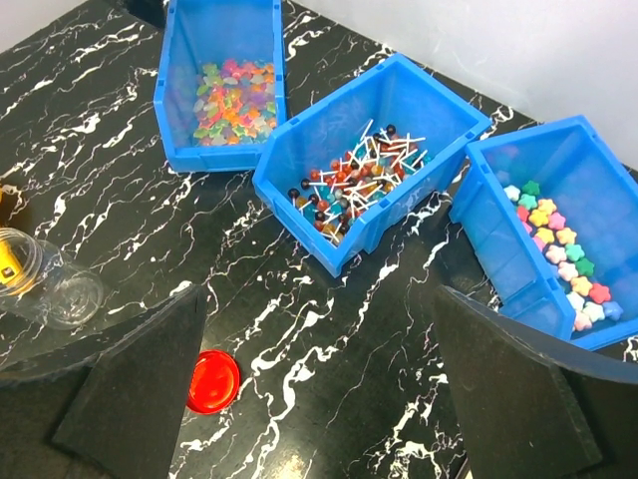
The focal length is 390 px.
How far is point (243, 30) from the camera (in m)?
0.575
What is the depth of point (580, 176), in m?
0.465
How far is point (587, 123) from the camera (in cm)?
44.3
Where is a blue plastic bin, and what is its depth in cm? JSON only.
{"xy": [206, 30], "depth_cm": 57.0}
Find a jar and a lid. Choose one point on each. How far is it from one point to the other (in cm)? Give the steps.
Jar: pixel (47, 288), depth ~ 36.7 cm
Lid: pixel (213, 389), depth ~ 41.4 cm
Offset across the image ~ 18.4 cm
Depth offset = 41.4 - 36.7 = 4.7 cm
Straight-line distance = sqrt(offset across the image**2 + depth offset**2) = sqrt(18.4**2 + 4.7**2) = 19.0 cm
